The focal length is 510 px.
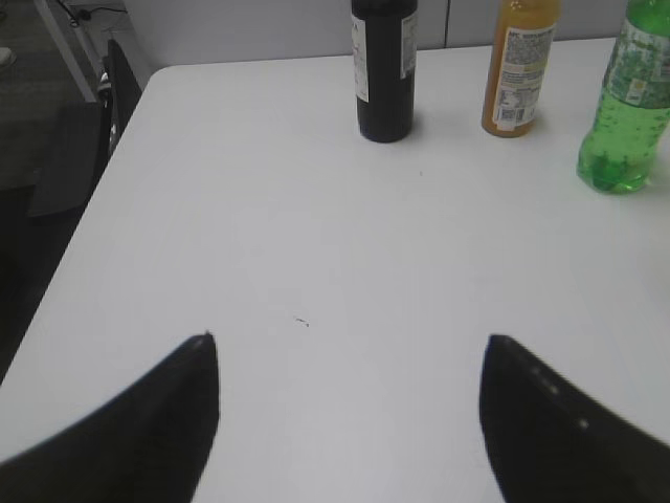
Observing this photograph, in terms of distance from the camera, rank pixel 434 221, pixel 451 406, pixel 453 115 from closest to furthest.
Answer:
pixel 451 406, pixel 434 221, pixel 453 115

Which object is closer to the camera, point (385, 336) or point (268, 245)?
point (385, 336)

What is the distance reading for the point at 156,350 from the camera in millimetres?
390

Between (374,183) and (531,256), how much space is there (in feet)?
0.519

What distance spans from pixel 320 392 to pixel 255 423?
0.157ft

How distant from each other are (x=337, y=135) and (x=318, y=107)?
60 millimetres

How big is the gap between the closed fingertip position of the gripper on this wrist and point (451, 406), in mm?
247

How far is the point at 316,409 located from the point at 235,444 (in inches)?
2.26

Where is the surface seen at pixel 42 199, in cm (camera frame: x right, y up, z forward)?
(-31.5, 4.0, 55.2)

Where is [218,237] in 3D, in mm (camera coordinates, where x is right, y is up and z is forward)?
(-108, 0, 464)

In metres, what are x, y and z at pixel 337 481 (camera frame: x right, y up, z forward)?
(0.000, -0.151, 0.319)

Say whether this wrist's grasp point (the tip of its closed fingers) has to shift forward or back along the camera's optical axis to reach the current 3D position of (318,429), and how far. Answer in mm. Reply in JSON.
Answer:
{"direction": "forward", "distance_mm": 220}

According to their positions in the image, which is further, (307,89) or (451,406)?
(307,89)

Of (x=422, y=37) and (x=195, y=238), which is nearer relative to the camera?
(x=195, y=238)

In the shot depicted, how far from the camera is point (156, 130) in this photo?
582 millimetres

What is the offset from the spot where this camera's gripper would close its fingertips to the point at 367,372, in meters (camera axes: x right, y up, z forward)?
(0.019, -0.063, 0.243)

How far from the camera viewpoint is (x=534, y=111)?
50.6 cm

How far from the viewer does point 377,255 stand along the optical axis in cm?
43.3

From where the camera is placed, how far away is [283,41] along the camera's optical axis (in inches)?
25.54

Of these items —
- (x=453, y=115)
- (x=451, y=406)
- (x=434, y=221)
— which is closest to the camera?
(x=451, y=406)

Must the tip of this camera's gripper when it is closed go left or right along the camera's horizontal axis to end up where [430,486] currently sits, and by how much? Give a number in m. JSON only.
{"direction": "right", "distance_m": 0.054}

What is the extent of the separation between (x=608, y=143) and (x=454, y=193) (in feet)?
0.423

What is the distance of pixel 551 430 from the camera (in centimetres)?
8.6

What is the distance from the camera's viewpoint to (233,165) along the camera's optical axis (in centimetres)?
53.2

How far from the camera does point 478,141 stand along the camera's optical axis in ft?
1.704

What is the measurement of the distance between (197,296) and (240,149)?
0.191 m

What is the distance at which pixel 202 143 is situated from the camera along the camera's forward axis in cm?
56.1
